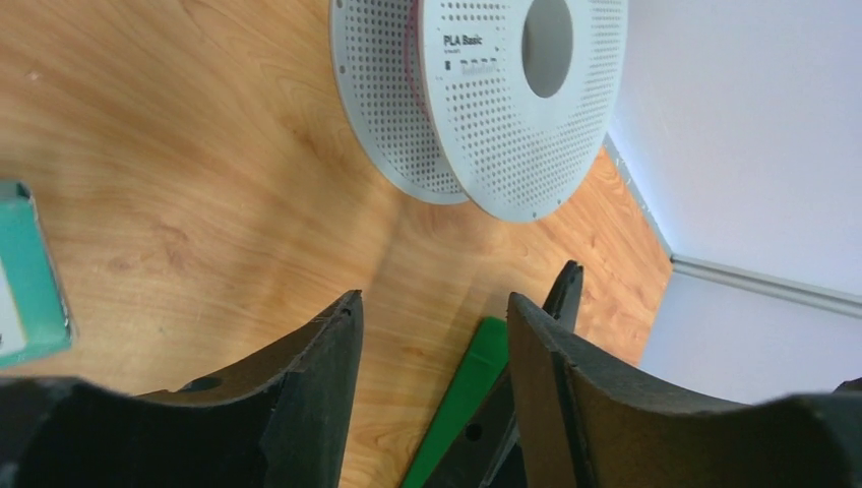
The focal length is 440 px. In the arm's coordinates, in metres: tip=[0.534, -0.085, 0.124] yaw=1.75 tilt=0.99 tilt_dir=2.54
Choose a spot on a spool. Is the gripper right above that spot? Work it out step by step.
Spool: at (480, 80)
Going straight down, the gripper lands at: (275, 242)
Gap right in the image ≈ 0.072 m
Gap up in the image ≈ 0.078 m
Image right, in the arm's axes = (cos(yaw), sin(yaw)) = (cos(1.75), sin(1.75)) = (-0.178, 0.984)
Image up, in the arm's axes = (-sin(yaw), cos(yaw)) = (-0.984, -0.178)
Move = gap right × image right + gap up × image up = 0.072 × (-0.178, 0.984) + 0.078 × (-0.984, -0.178) = (-0.090, 0.057) m
Target = tip + move = (0.534, -0.085) + (-0.090, 0.057) = (0.444, -0.028) m
Distance to move = √((-0.090)² + 0.057²) = 0.107 m
Lined up (within 0.02 m)? 0.107 ≥ 0.02, so no
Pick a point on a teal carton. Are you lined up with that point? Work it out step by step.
Teal carton: at (34, 314)
Going straight down, the gripper lands at: (275, 242)
Gap right in the image ≈ -0.095 m
Gap up in the image ≈ 0.002 m
Image right, in the arm's axes = (cos(yaw), sin(yaw)) = (cos(1.75), sin(1.75)) = (-0.178, 0.984)
Image up, in the arm's axes = (-sin(yaw), cos(yaw)) = (-0.984, -0.178)
Move = gap right × image right + gap up × image up = -0.095 × (-0.178, 0.984) + 0.002 × (-0.984, -0.178) = (0.015, -0.094) m
Target = tip + move = (0.534, -0.085) + (0.015, -0.094) = (0.549, -0.179) m
Distance to move = √(0.015² + (-0.094)²) = 0.095 m
Lined up (within 0.02 m)? 0.095 ≥ 0.02, so no
